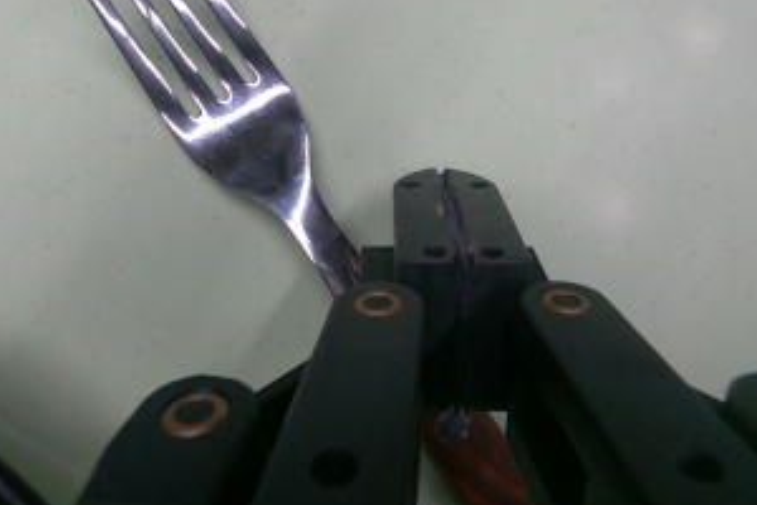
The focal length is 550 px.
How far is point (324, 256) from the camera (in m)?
0.108
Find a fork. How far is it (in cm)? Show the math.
Pixel: (240, 135)
Endpoints: (172, 133), (271, 63)
Apparent size = sqrt((271 - 172)^2 + (133 - 63)^2) = 121 px
Physical size: about 2.4 cm
Distance = focal length * physical size / apparent size = 550 * 2.4 / 121 = 10.9 cm
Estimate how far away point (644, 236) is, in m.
0.115
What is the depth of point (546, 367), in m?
0.067
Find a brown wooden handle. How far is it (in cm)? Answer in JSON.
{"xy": [473, 460], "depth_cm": 9.3}
